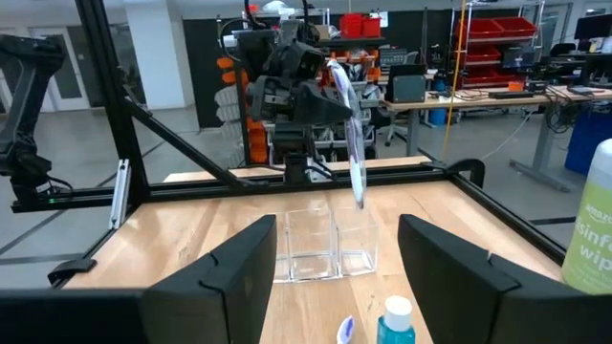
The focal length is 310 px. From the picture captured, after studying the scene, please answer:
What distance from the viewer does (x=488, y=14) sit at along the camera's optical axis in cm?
440.5

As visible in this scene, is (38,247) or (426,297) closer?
(426,297)

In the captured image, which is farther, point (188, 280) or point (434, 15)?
point (434, 15)

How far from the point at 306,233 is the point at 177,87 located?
483.0 centimetres

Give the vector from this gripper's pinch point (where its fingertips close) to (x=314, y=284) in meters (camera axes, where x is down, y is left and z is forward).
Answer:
(0.135, 0.002, 0.317)

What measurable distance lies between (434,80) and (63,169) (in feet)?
12.365

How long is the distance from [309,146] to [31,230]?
2.641m

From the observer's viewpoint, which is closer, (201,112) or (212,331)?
(212,331)

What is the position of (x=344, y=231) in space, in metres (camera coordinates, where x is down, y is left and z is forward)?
(0.103, -0.064, 0.542)

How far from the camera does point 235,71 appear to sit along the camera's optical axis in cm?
246.6

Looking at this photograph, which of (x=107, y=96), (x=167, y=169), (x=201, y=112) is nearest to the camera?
(x=107, y=96)

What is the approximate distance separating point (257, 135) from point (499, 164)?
2285mm

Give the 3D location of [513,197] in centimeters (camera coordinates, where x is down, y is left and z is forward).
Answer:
(18.2, -156.0, 231.7)

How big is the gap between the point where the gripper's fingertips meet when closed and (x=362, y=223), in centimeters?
47.1

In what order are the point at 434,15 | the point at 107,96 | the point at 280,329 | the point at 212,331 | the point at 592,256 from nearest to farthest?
the point at 212,331 → the point at 592,256 → the point at 280,329 → the point at 107,96 → the point at 434,15

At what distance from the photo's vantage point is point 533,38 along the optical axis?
3998 millimetres

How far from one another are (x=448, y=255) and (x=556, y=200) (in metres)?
2.836

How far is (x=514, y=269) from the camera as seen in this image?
6.6 cm

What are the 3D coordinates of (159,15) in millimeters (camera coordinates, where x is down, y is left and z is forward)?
(-2276, 2151, 4404)

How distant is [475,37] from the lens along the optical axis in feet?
13.006

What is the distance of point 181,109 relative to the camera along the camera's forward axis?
5.074 m

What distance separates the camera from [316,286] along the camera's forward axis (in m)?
0.422

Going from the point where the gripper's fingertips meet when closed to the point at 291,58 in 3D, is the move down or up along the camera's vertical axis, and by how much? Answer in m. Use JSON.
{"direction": "up", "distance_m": 0.183}

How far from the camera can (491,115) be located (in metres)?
4.659

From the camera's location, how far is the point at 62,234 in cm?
220.9

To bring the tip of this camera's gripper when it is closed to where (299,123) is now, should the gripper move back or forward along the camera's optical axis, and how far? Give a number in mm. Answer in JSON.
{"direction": "forward", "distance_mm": 321}

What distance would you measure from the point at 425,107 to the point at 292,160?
171.0 centimetres
